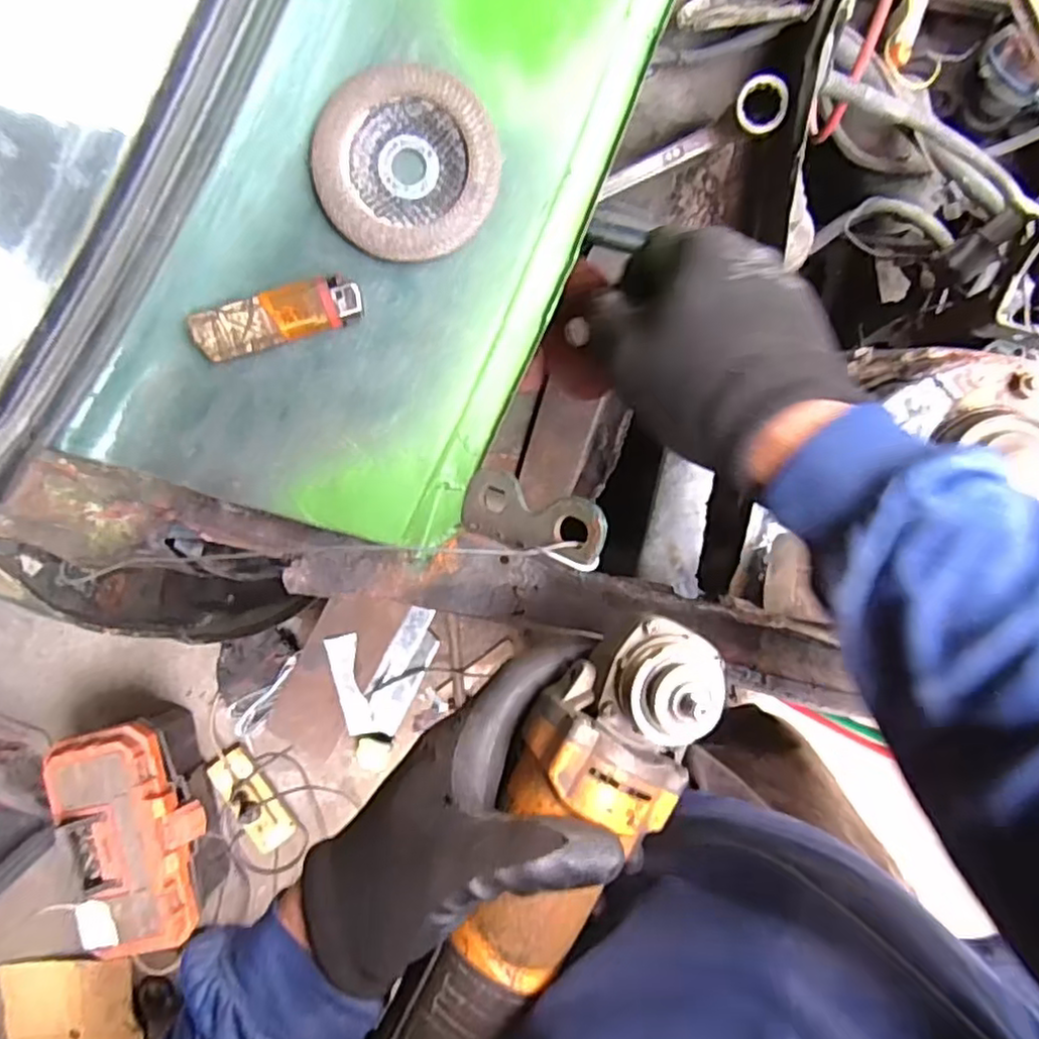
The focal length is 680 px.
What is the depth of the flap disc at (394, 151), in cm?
31.6
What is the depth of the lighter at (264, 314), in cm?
31.9
